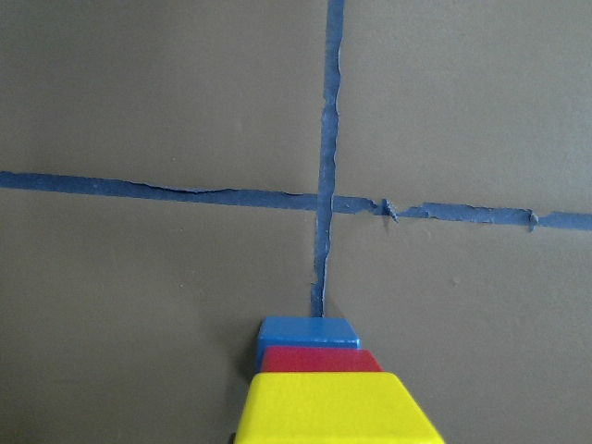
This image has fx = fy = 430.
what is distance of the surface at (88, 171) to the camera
The surface at (88, 171) sits 25.1 cm from the camera.
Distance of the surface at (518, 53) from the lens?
From the lens, the surface at (518, 53) is about 26.1 cm away.
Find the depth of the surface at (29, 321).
The depth of the surface at (29, 321) is 24.8 cm.
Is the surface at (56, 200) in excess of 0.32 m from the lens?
No.
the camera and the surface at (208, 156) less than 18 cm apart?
No.
